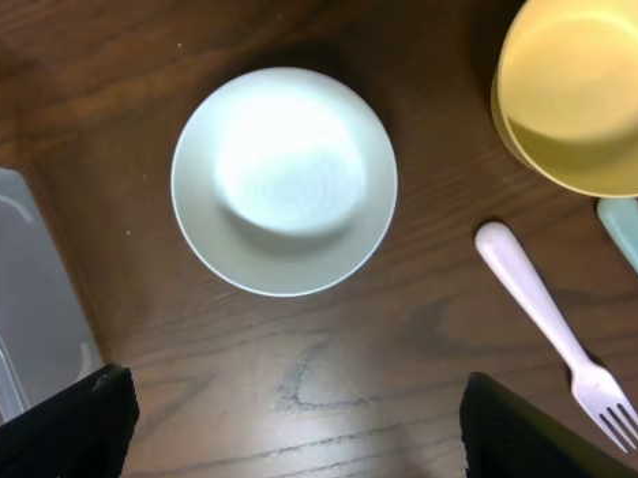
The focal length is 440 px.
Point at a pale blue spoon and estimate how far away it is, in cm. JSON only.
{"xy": [625, 218], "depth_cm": 25.6}
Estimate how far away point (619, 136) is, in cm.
25.5
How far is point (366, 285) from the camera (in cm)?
28.2
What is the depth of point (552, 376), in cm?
27.6
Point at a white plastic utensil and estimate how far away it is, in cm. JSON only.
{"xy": [597, 392], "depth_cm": 27.0}
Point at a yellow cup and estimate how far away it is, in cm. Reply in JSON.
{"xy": [612, 83], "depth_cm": 25.3}
